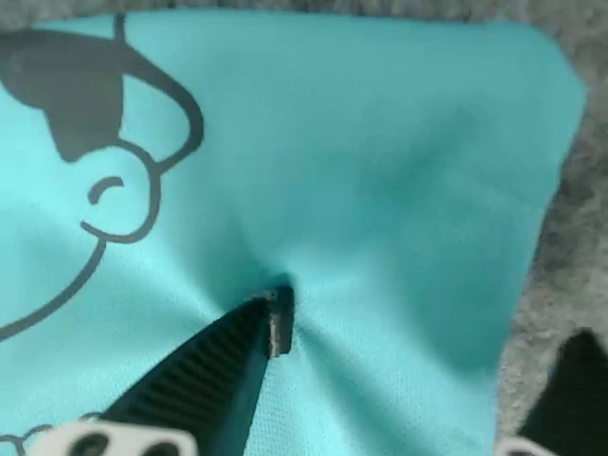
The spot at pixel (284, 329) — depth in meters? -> 0.124
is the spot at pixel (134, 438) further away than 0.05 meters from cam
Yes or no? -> Yes
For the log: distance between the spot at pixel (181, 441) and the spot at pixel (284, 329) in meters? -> 0.053
